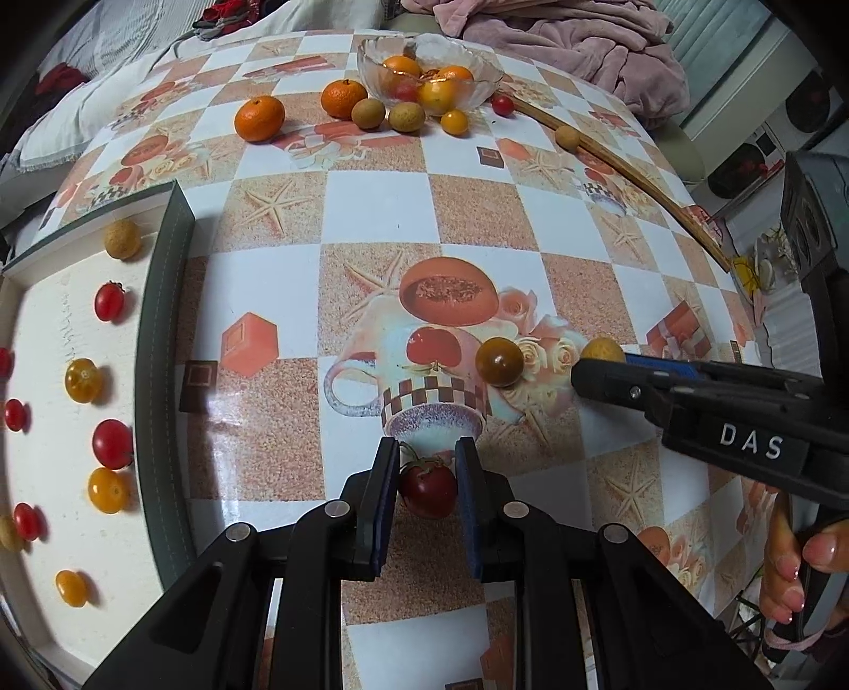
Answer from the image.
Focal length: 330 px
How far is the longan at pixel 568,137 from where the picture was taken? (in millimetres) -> Around 231 millimetres.
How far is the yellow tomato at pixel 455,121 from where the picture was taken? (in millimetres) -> Around 202 millimetres.
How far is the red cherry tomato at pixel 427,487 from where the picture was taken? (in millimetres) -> Around 110 millimetres.
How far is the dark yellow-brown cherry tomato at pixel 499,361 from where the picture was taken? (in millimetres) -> Around 141 millimetres.
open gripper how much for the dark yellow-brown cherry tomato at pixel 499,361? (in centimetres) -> Just about 2.3 centimetres.
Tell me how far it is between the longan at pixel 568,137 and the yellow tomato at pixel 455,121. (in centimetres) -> Around 11.6 centimetres.
